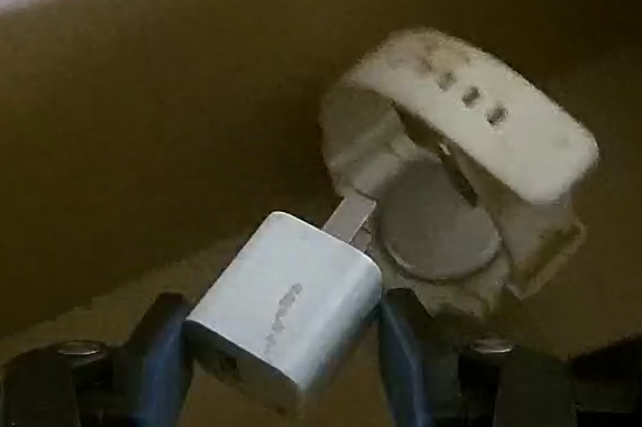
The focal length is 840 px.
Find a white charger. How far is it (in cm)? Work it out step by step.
Location: (283, 308)
Opposite edges: (241, 248), (357, 338)
Apparent size = sqrt((357 - 241)^2 + (338 - 248)^2) = 147 px
Real size: about 2.7 cm
Depth = focal length * real size / apparent size = 840 * 2.7 / 147 = 15.4 cm
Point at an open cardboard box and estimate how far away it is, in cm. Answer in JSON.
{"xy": [108, 109], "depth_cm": 18.9}
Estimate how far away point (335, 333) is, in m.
0.143
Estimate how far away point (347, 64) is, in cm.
21.1
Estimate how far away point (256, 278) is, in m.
0.150
